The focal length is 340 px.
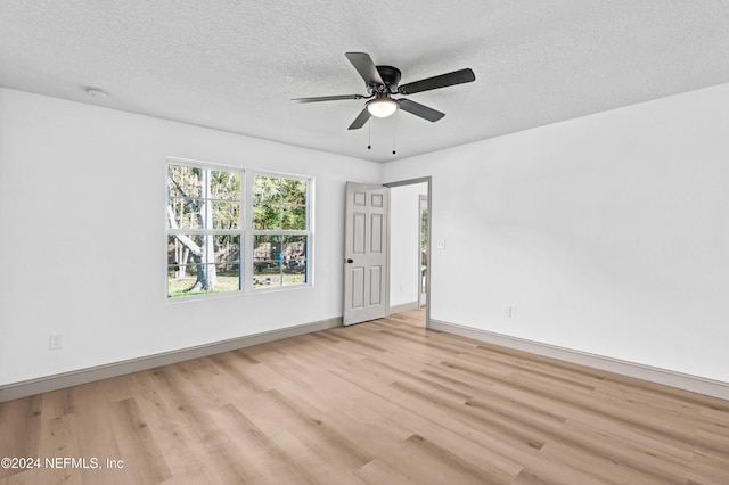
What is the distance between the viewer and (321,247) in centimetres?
502

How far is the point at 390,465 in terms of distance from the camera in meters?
2.03

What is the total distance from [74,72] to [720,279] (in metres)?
5.44

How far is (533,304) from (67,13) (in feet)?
15.2

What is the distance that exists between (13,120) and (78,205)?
800mm

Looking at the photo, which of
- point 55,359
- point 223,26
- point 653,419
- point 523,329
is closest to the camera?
point 223,26

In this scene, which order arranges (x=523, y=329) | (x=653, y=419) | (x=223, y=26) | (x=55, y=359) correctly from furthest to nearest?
(x=523, y=329) > (x=55, y=359) > (x=653, y=419) > (x=223, y=26)

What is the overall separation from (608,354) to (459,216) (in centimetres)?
227

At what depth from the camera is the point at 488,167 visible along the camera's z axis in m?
4.45

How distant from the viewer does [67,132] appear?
10.2 feet

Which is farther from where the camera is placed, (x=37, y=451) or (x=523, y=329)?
(x=523, y=329)

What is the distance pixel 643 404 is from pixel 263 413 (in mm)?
3006

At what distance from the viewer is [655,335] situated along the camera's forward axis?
3.19 m

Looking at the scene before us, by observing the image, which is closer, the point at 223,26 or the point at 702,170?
the point at 223,26

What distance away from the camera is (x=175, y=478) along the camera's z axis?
6.23 ft

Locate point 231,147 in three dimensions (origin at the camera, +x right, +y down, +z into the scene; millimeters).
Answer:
(-1590, -1140, 4129)

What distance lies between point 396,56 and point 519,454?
2.72 m

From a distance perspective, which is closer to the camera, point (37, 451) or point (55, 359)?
point (37, 451)

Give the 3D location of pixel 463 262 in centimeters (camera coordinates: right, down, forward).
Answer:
(135, 27, 470)

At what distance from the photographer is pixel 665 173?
10.3 feet

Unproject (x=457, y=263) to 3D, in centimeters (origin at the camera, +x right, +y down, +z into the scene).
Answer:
(129, 29, 477)

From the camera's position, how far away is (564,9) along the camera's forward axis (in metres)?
1.94

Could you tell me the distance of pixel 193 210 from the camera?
3.94 metres
